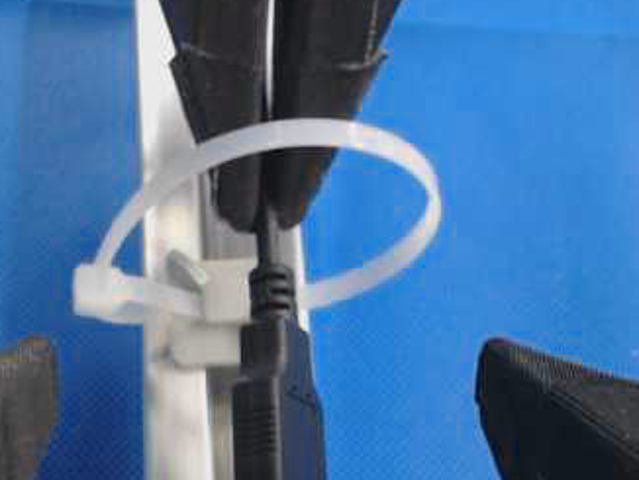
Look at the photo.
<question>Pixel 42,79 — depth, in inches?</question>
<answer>10.9 inches.</answer>
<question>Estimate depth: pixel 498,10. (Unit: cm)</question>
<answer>30.8 centimeters.</answer>
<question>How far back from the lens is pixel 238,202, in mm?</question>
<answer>196 millimeters.</answer>
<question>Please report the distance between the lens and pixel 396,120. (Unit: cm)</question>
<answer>28.5 centimeters.</answer>
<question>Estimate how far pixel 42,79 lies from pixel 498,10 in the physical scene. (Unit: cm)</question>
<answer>11.1 centimeters.</answer>
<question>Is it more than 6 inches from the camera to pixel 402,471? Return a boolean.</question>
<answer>True</answer>
